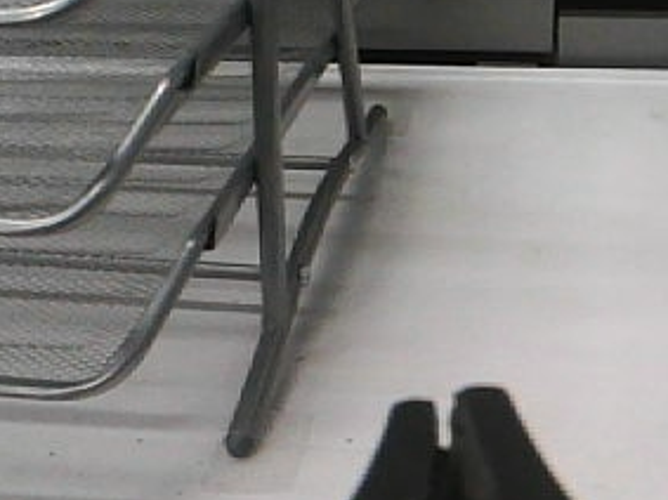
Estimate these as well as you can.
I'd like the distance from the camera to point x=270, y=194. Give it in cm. 43.0 centimeters or so.
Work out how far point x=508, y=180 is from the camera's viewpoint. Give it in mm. 572 millimeters from the camera.
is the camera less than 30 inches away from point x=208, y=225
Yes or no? yes
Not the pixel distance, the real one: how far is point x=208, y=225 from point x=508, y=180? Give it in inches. I'd say 8.6 inches.
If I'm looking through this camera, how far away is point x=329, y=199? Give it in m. Approximately 0.529 meters.
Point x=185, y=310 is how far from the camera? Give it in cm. Estimated at 49.0 centimeters.
